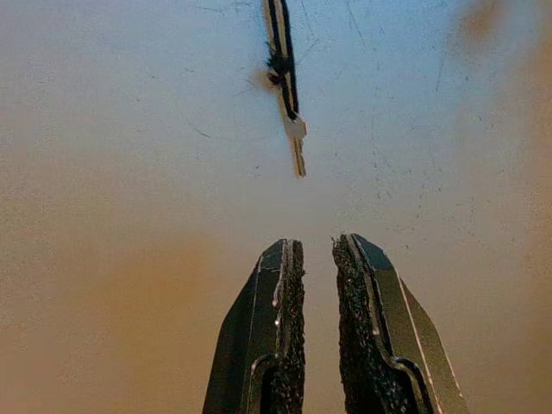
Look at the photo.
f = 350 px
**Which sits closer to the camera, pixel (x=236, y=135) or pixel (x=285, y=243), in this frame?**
pixel (x=285, y=243)

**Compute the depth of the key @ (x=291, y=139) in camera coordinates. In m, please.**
0.18 m

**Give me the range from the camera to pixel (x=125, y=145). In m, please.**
0.17 m

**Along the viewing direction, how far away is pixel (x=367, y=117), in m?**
0.18 m

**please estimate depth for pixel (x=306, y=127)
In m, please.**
0.18 m

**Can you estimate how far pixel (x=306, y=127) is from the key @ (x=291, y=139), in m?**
0.01 m

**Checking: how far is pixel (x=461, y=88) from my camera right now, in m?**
0.19 m

